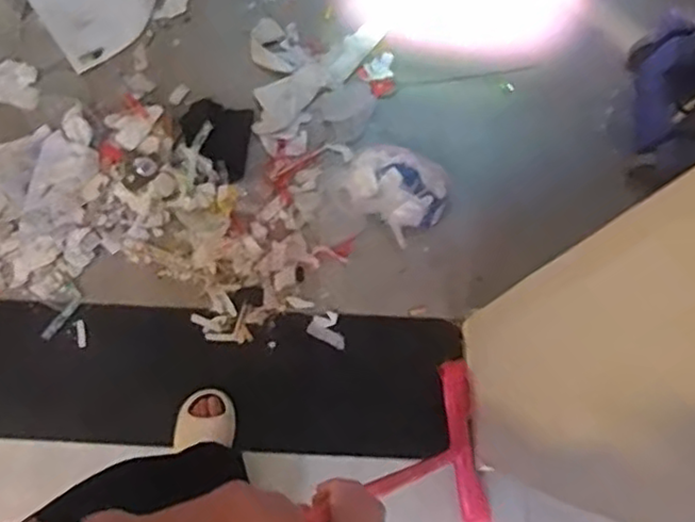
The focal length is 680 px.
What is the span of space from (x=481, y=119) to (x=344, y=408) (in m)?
0.74

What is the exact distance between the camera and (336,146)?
1584 mm

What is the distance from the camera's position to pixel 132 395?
1472mm

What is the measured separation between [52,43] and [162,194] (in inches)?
19.66

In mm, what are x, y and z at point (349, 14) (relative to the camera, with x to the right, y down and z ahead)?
(3, -587, 1647)

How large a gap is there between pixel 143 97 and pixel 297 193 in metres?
0.44

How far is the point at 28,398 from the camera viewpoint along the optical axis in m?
1.47

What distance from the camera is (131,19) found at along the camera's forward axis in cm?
164.6

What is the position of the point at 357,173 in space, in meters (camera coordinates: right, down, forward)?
(0.020, -0.192, 1.508)

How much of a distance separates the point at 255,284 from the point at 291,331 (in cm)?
12.9

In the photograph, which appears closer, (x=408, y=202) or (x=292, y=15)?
(x=408, y=202)

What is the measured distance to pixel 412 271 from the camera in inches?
58.82

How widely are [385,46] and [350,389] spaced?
2.660ft

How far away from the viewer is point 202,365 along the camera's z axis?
147.8 cm

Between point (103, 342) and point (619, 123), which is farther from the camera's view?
point (619, 123)

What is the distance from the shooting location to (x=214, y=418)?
4.635 feet

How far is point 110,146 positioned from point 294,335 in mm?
603

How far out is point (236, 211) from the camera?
1.51 meters

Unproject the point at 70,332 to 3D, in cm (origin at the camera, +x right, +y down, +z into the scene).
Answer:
(-61.7, 16.0, 149.2)

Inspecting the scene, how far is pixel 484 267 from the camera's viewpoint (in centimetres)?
156.1
